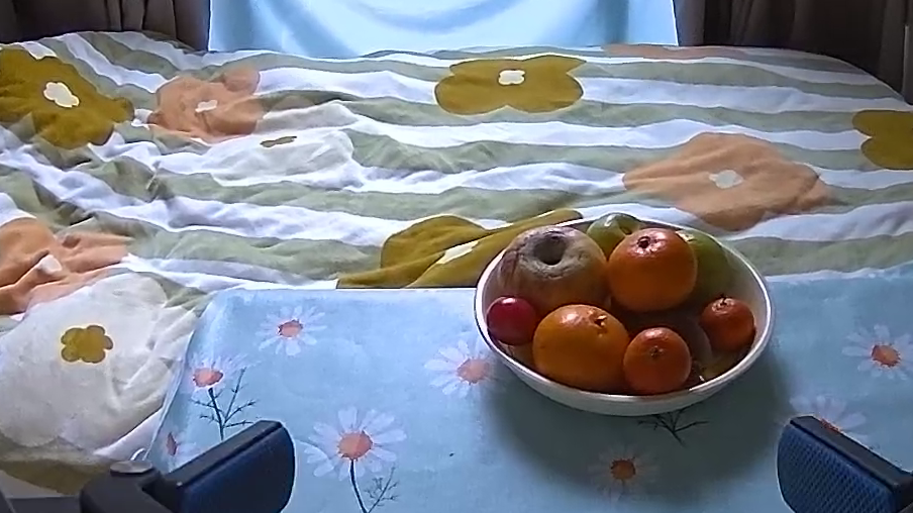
The width across the orange at pixel column 649, row 264 works out to 56 millimeters.
The small red tomato at pixel column 509, row 319 and the orange at pixel column 649, row 264 sit about 92 millimeters from each other.
Looking at the blue daisy cloth and the white bowl, what sits nearer the lens is the blue daisy cloth.
Along the camera's viewing axis, the small red tomato at pixel column 509, row 319 is 459 millimeters out.
The segment joining the blue daisy cloth at pixel column 453, row 501 and the white bowl at pixel column 745, row 282 has a length of 253 millimeters.
